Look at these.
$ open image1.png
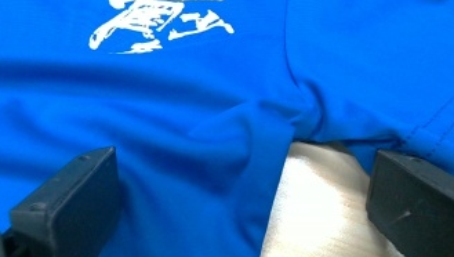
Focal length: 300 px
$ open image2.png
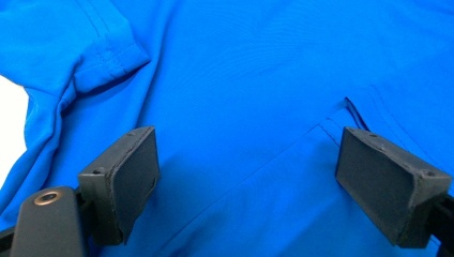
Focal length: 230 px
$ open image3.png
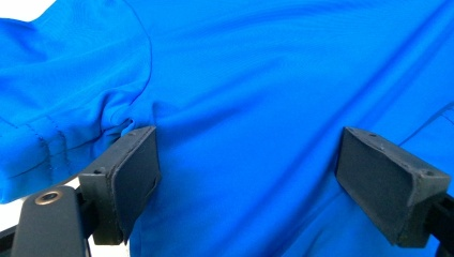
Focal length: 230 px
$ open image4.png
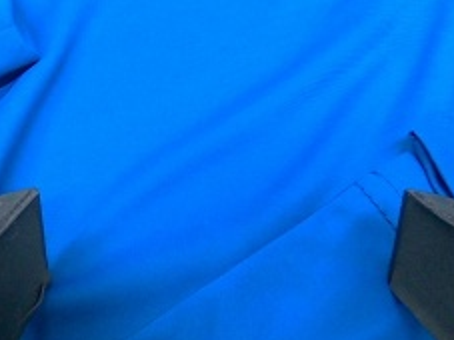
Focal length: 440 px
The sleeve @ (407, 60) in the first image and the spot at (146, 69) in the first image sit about nine centimetres from each other.
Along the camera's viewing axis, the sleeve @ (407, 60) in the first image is eleven centimetres out.
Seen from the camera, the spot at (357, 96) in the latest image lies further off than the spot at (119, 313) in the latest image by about six centimetres.
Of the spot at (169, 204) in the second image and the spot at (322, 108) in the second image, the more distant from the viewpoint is the spot at (322, 108) in the second image.
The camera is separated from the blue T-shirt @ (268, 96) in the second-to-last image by eleven centimetres.
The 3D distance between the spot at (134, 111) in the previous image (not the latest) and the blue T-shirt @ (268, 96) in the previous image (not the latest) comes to six centimetres.
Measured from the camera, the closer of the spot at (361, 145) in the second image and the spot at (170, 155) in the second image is the spot at (361, 145) in the second image.
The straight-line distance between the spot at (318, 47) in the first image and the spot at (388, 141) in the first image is four centimetres.
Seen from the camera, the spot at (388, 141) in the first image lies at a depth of nine centimetres.
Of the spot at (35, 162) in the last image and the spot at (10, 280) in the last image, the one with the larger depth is the spot at (35, 162) in the last image.
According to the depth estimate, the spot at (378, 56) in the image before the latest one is twelve centimetres from the camera.
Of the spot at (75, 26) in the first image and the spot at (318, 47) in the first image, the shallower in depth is the spot at (318, 47) in the first image.
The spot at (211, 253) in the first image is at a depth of eight centimetres.
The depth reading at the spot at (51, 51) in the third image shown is twelve centimetres.
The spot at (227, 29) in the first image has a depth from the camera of thirteen centimetres.
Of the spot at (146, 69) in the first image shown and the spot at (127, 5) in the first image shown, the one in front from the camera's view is the spot at (146, 69) in the first image shown.
